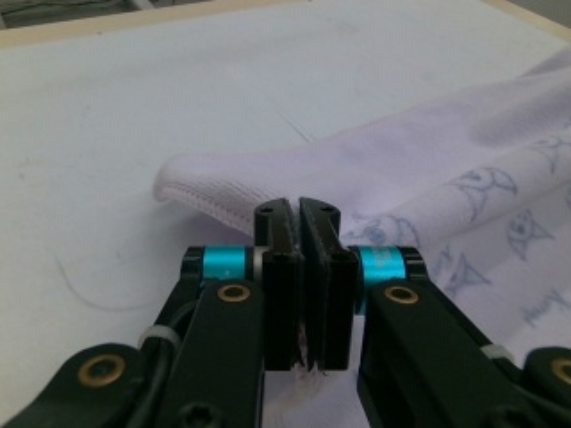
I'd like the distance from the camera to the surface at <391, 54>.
Maybe 32.6cm.
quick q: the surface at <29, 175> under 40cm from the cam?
yes
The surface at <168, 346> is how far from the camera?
About 6.4cm.
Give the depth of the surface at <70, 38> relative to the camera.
27.3cm from the camera.
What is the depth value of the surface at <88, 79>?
Around 24.2cm.
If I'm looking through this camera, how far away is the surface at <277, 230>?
I'd say 9.0cm.
